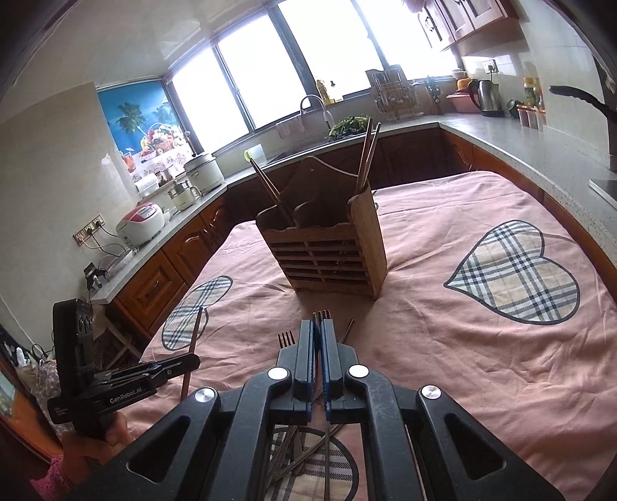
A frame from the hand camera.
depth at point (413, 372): 204 mm
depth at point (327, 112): 1465 mm
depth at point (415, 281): 302 mm
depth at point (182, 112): 1868 mm
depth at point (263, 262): 496 mm
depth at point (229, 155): 1987 mm
